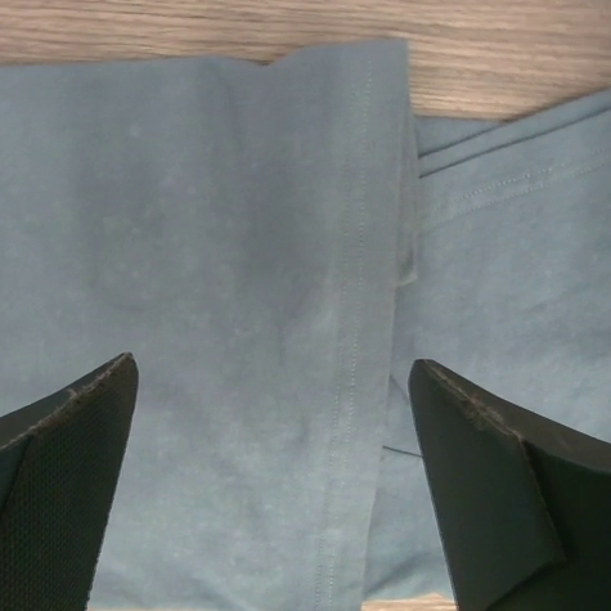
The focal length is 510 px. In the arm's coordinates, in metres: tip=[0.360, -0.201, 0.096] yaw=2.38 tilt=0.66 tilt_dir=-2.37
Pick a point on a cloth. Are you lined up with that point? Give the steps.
Cloth: pixel (257, 228)
Where the gripper would land if lowered vertically: (275, 308)
Error right in the picture ~ -0.007 m
Error up in the picture ~ 0.035 m
Picture right, in the arm's axes = (cos(yaw), sin(yaw)) = (cos(2.38), sin(2.38)) = (-0.724, 0.690)
Picture up, in the arm's axes = (-sin(yaw), cos(yaw)) = (-0.690, -0.724)
Move = error right * picture right + error up * picture up = -0.007 * (-0.724, 0.690) + 0.035 * (-0.690, -0.724) = (-0.019, -0.030) m
Target = tip + move = (0.360, -0.201) + (-0.019, -0.030) = (0.341, -0.231) m
Distance to move = sqrt((-0.019)**2 + (-0.030)**2) = 0.036 m
Lined up (within 0.02 m)? 0.036 >= 0.02, so no
